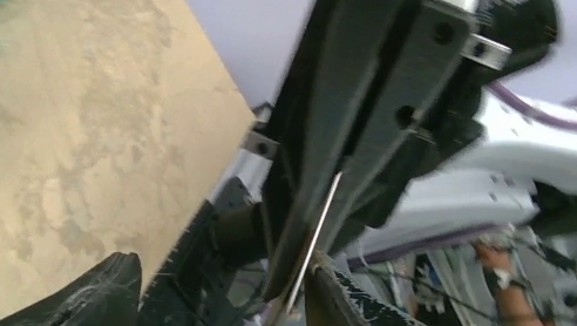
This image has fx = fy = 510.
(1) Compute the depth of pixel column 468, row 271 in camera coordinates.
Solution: 1.335 meters
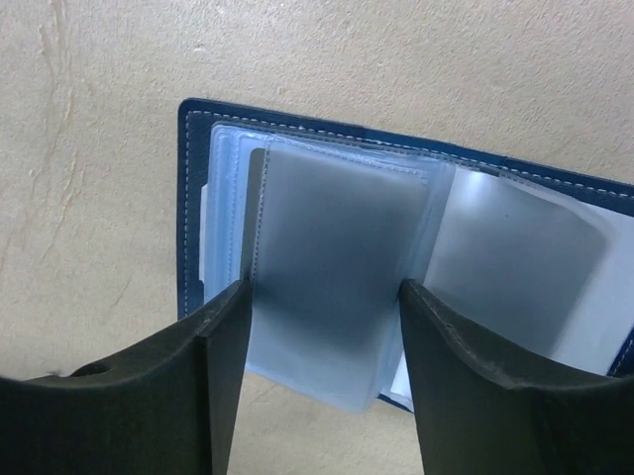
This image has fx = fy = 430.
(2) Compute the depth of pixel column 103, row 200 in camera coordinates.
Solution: 0.158 meters
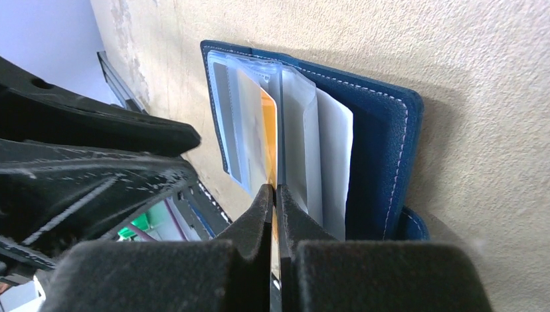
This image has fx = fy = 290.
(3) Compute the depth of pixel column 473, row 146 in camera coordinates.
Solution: 0.084 meters
